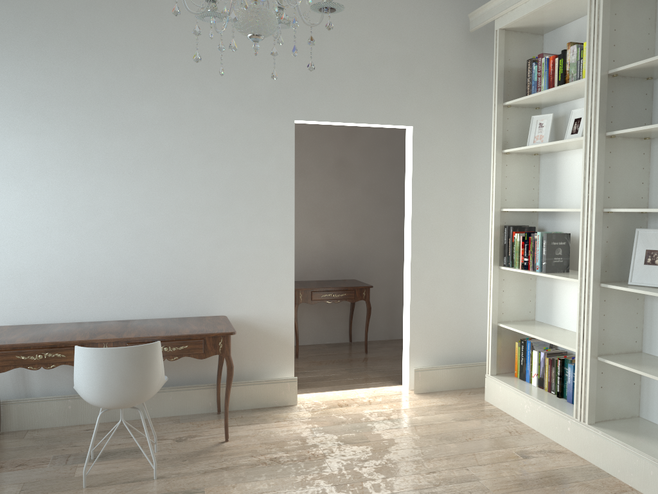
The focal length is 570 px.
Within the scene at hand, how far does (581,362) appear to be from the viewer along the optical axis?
320 centimetres

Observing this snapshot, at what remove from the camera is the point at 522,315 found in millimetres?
4157

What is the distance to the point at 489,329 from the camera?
410 cm

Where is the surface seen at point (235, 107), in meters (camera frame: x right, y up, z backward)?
(-0.64, 0.95, -3.87)

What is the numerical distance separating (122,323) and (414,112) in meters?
2.52

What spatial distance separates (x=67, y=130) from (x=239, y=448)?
2224 millimetres

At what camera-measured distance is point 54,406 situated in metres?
3.58

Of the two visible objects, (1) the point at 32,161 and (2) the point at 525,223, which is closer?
(1) the point at 32,161

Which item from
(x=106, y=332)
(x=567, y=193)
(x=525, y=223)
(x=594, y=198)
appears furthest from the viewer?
(x=525, y=223)

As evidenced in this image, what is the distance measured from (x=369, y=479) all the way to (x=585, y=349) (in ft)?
4.55

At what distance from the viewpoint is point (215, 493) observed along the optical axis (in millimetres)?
2771

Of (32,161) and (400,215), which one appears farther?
(400,215)

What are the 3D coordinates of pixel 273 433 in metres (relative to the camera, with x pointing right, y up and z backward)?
(-0.34, -1.15, -3.52)

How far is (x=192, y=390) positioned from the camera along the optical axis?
3.82 m

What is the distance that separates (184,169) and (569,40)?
2.71 m

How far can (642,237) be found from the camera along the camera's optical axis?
10.0 feet

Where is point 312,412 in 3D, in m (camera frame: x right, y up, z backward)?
(-0.11, -1.13, -3.88)

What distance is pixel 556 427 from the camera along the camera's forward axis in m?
3.40

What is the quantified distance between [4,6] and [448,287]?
3517mm

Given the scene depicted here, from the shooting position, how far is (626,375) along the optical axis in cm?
324

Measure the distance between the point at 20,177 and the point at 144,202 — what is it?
74cm

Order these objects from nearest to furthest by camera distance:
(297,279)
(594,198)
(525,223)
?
(594,198) < (525,223) < (297,279)

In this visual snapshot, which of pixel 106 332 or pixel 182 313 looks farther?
pixel 182 313
